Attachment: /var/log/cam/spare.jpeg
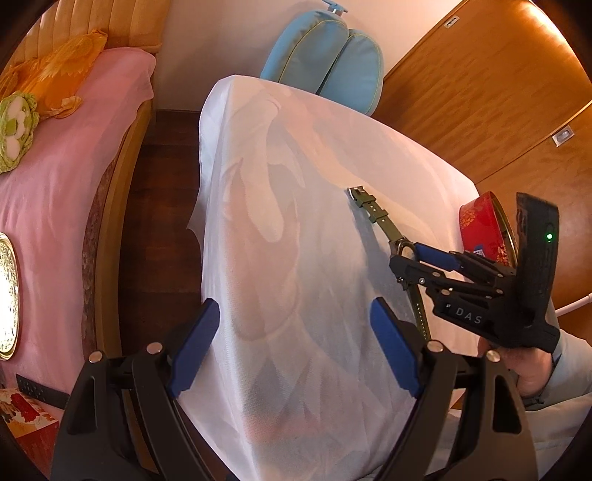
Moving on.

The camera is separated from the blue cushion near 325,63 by 53.2 cm.
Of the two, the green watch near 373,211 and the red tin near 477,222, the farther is the red tin.
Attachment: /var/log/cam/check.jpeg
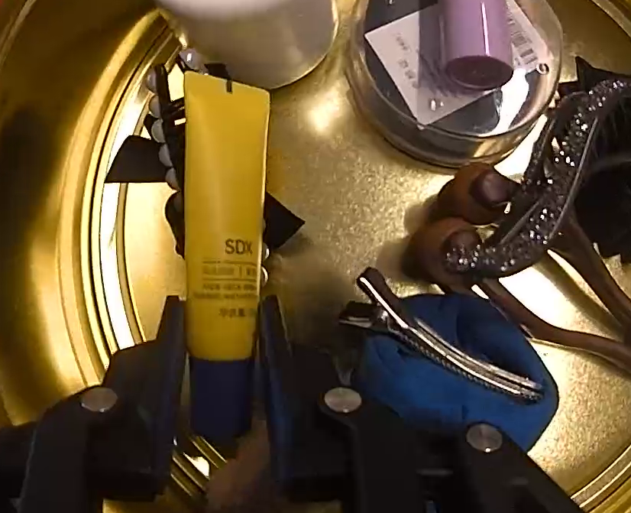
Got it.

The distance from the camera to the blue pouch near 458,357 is 10.7 cm.
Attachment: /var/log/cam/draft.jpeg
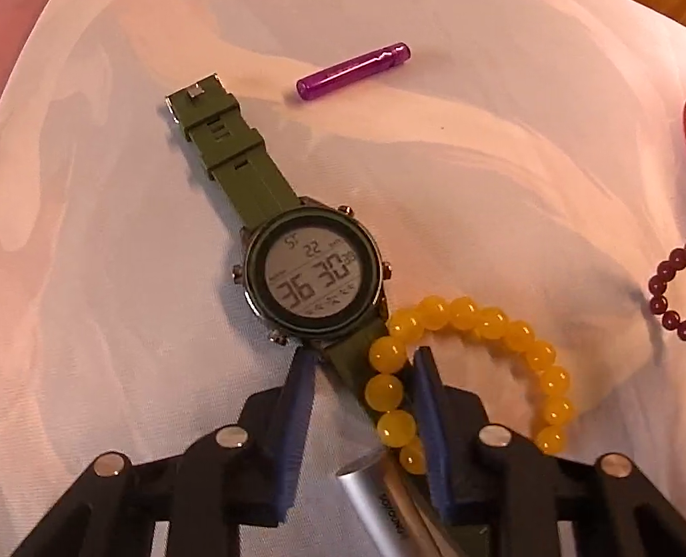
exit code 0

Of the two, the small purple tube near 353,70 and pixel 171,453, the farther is the small purple tube near 353,70.
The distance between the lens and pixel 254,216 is 13.6 cm.
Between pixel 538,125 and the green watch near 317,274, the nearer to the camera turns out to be the green watch near 317,274.
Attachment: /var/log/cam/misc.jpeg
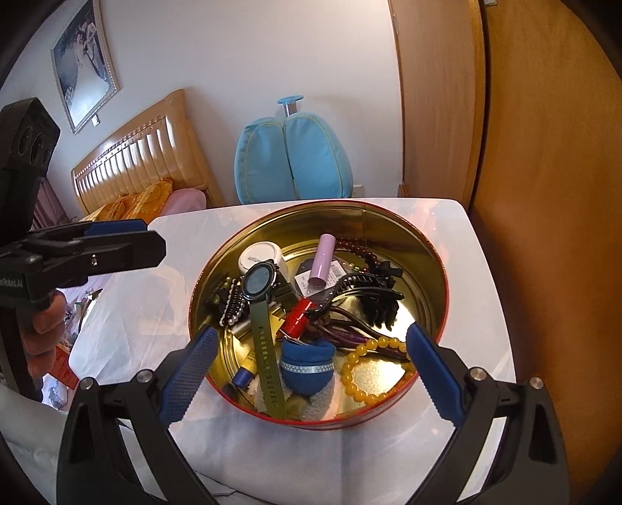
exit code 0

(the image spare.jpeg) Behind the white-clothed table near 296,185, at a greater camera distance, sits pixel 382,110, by 75.1 cm.
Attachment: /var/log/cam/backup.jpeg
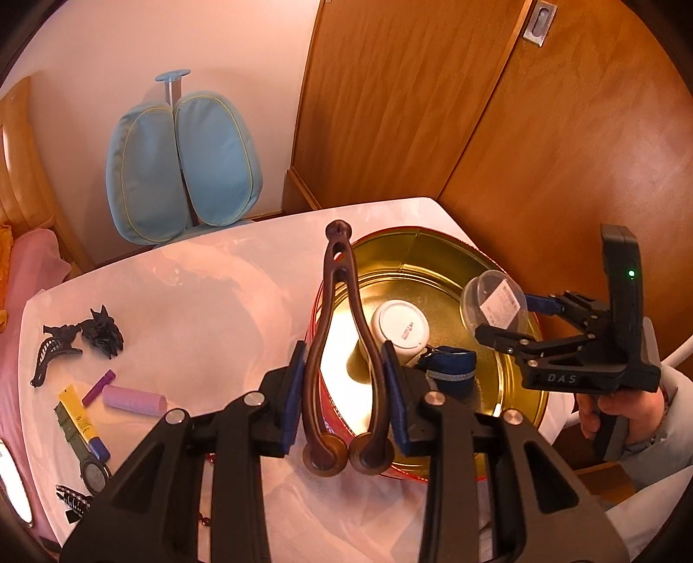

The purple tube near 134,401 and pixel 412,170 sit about 61.9 cm from each other.
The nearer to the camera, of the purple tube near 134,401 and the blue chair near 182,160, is the purple tube.
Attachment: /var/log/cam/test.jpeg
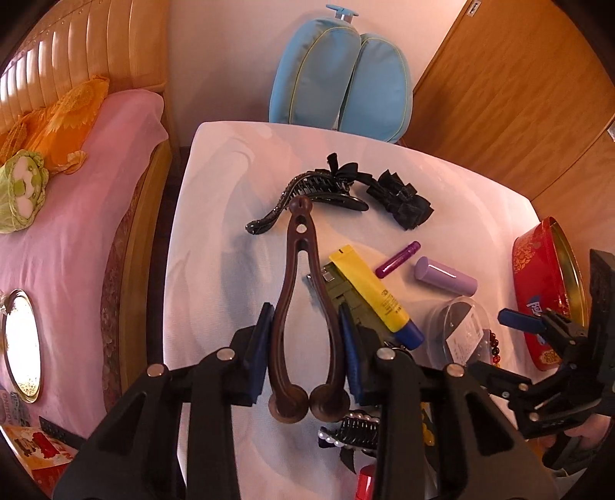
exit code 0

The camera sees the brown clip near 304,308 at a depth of 16.4 cm.
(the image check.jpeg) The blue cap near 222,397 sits 11.5 cm from the camera.
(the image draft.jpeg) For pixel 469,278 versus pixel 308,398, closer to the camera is pixel 308,398.
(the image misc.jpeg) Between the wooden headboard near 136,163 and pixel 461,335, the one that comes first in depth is pixel 461,335.
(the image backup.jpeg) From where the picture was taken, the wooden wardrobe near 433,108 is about 42.1 cm away.
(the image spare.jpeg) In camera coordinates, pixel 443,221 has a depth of 33.3 cm.
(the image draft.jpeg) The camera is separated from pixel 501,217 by 15.8 cm.
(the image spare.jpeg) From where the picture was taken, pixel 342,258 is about 20.2 cm away.
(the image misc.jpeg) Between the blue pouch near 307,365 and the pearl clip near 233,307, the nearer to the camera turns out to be the blue pouch.
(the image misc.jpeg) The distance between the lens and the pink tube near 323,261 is 28.6 cm.
